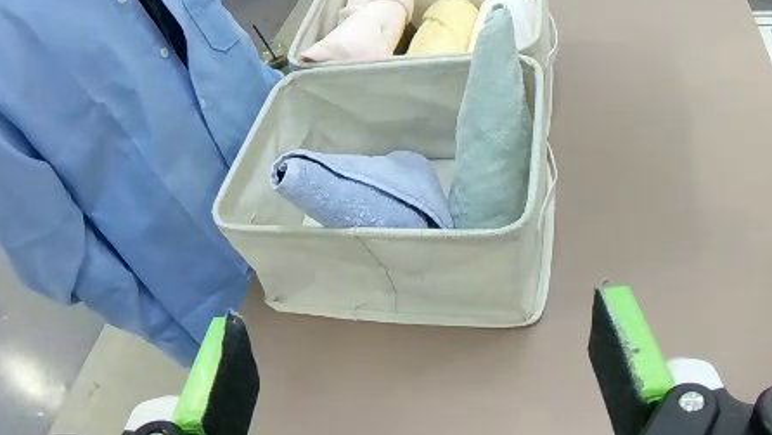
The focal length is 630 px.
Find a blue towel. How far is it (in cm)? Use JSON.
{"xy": [347, 191], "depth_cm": 49.7}
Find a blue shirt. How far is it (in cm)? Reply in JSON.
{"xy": [85, 148], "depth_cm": 64.4}
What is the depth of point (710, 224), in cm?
54.8
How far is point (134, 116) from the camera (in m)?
0.671
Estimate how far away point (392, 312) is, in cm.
56.7
